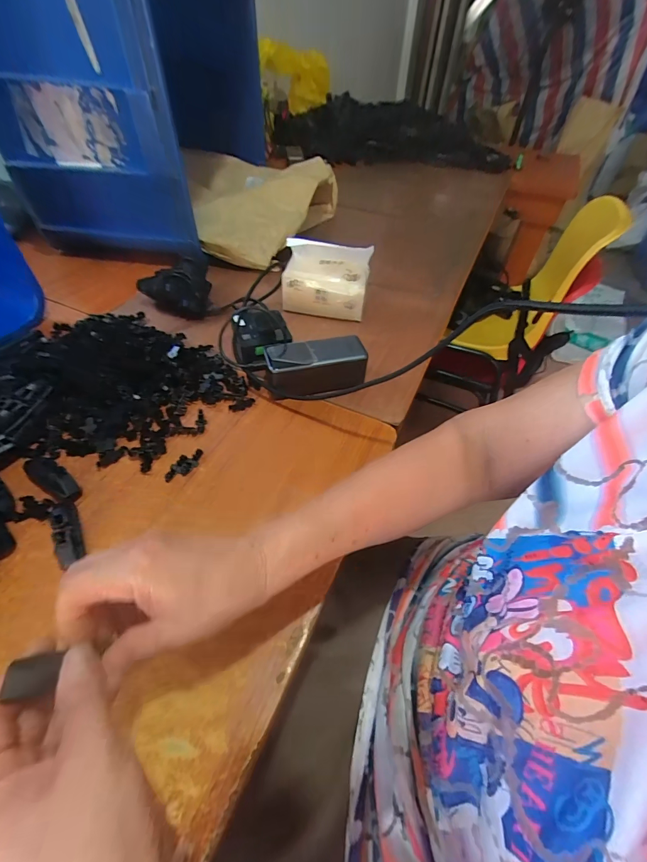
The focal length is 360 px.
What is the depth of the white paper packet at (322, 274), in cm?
57.7
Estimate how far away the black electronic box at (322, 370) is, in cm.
48.1
